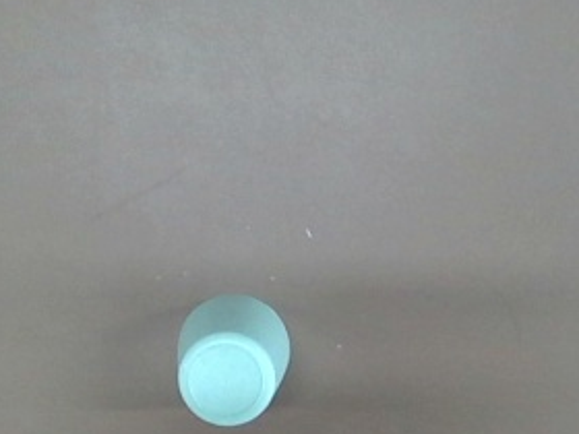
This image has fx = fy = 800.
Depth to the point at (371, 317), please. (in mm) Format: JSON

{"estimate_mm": 541}

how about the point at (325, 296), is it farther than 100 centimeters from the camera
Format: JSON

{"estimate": false}

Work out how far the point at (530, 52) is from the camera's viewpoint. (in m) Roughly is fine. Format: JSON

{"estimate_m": 0.53}

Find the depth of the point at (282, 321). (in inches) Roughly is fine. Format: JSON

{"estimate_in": 21}

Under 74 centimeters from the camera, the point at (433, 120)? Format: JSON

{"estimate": true}

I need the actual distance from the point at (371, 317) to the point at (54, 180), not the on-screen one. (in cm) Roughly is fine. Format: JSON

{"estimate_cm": 23}

